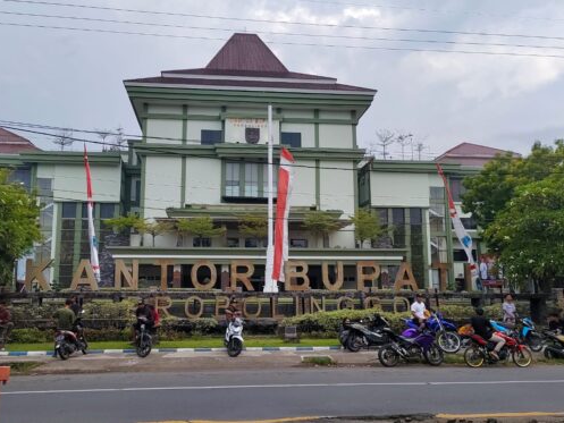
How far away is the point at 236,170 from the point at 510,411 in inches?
1421

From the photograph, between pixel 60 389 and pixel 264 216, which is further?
pixel 264 216

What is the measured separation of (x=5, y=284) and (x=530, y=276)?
70.4ft

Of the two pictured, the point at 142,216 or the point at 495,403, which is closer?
the point at 495,403

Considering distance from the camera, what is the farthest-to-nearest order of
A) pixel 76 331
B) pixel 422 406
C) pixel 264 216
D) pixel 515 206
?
pixel 264 216 → pixel 515 206 → pixel 76 331 → pixel 422 406

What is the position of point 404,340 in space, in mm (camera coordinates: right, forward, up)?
(3235, 15317, -3420)

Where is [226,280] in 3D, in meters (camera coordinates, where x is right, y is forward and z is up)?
(-3.33, 34.27, -4.14)

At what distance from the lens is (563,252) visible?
2159 cm

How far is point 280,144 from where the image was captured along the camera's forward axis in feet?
146

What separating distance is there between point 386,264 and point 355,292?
16.1 metres

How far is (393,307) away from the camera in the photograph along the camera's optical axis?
77.1 ft

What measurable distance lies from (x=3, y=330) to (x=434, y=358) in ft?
43.7

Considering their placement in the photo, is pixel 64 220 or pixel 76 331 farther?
pixel 64 220

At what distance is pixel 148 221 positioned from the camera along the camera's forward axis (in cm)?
4178

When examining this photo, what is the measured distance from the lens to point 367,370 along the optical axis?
14256mm

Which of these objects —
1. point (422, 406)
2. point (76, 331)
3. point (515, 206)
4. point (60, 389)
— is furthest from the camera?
point (515, 206)

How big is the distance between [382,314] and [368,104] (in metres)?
27.7

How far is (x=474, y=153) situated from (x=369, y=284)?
3847 cm

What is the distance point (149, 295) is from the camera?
22021 millimetres

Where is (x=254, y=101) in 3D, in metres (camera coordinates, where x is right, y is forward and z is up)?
(-2.12, 44.48, 8.54)

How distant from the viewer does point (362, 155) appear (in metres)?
45.2

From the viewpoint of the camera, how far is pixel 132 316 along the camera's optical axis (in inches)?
808

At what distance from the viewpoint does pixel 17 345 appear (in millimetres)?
18814
